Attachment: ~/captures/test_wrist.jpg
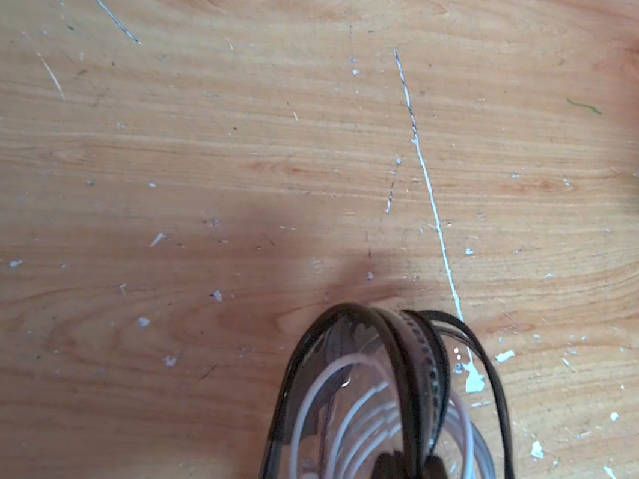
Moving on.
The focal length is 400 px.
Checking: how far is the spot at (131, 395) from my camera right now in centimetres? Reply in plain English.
The camera sees the spot at (131, 395) at a depth of 16.9 cm.
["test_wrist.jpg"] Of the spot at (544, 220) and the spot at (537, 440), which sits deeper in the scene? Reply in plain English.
As for the spot at (544, 220) and the spot at (537, 440), the farther away is the spot at (544, 220).
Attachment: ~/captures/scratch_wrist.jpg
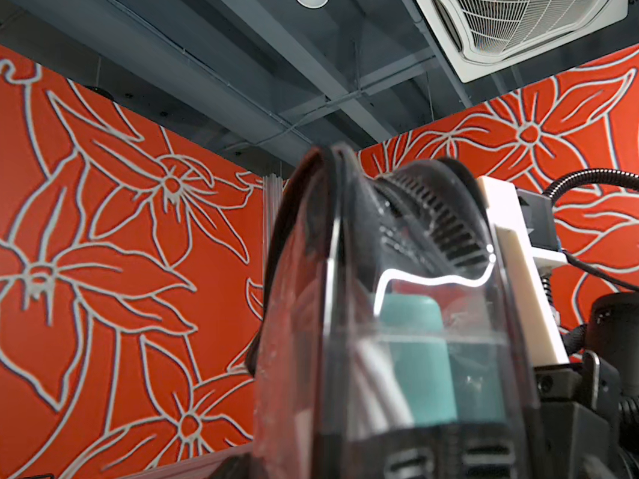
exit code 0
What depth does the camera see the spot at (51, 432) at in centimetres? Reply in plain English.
The spot at (51, 432) lies at roughly 59.8 cm from the camera.
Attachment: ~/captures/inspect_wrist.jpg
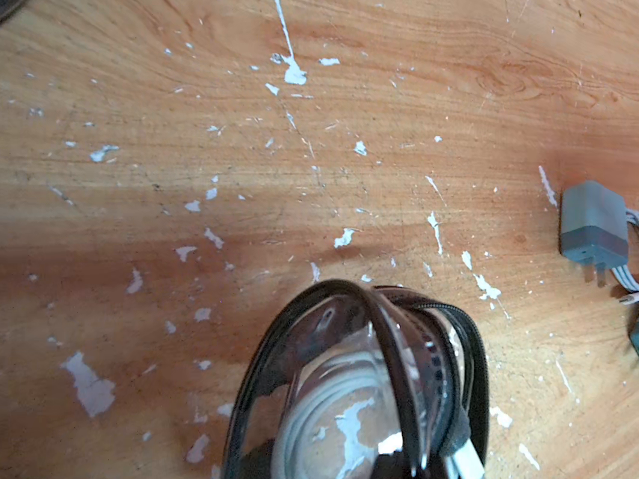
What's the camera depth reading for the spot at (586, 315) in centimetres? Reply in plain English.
The camera's distance to the spot at (586, 315) comes out to 23.6 cm.
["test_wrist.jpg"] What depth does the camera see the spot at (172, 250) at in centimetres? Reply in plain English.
The spot at (172, 250) lies at roughly 18.7 cm from the camera.
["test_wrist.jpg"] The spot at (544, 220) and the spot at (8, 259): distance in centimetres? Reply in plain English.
Measured in 3D, the distance from the spot at (544, 220) to the spot at (8, 259) is 24.1 cm.
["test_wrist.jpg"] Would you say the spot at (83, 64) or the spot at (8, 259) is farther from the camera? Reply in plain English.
Looking at the spot at (83, 64) and the spot at (8, 259), the one further back is the spot at (83, 64).
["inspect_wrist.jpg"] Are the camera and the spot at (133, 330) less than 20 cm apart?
yes
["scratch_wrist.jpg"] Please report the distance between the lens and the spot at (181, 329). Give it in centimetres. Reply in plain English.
The image puts the spot at (181, 329) at a depth of 76.4 cm.
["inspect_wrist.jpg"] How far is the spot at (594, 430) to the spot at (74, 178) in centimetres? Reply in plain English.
The distance separating the spot at (594, 430) and the spot at (74, 178) is roughly 28.8 cm.
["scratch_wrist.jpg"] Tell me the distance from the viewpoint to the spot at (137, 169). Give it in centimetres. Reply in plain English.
The distance between the lens and the spot at (137, 169) is 77.2 cm.
